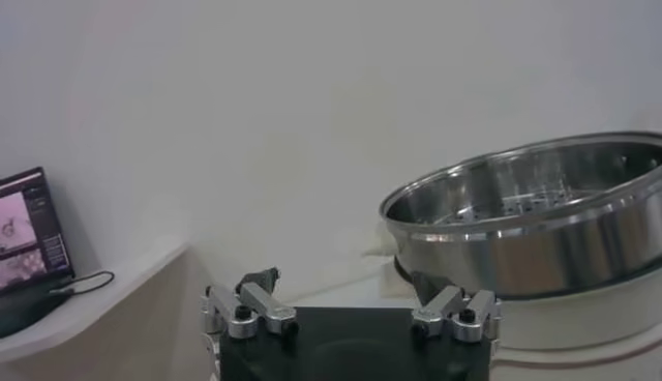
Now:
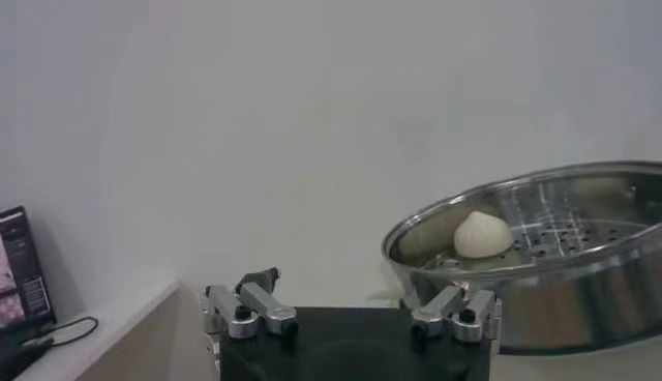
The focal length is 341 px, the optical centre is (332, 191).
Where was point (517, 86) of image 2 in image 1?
[522, 62]
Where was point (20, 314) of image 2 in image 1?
[41, 267]
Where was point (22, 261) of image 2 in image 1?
[42, 219]
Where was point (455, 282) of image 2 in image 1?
[445, 237]
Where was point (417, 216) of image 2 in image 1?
[416, 184]
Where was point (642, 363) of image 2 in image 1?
[609, 307]
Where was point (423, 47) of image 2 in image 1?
[430, 20]
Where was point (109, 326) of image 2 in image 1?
[122, 281]
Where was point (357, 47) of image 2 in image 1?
[365, 18]
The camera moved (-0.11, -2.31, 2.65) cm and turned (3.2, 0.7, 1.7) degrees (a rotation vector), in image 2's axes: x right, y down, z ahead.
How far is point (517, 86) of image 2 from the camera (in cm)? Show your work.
In image 1: (522, 62)
Lens distortion: small
Without the rotation = (522, 62) rotated by (-3.2, -0.7, -1.7) degrees = (509, 79)
Disparity in x = 509 − 517 = -8 px, too small to triangulate
Depth ≈ 64.0 cm
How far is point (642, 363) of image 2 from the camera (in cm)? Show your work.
In image 1: (609, 307)
Lens distortion: small
Without the rotation = (609, 307) rotated by (-3.2, -0.7, -1.7) degrees = (611, 319)
Disparity in y = 319 − 363 = -44 px
Pixels from centre = 319 − 191 = 128 px
Depth = (focal length × move down − pixels from centre × move ahead) / disparity = (341 × (-2.31) − 128 × 2.65) / (-44) = (-787.71 − 339.2) / (-44) = -1126.91 / (-44) = 25.6 cm
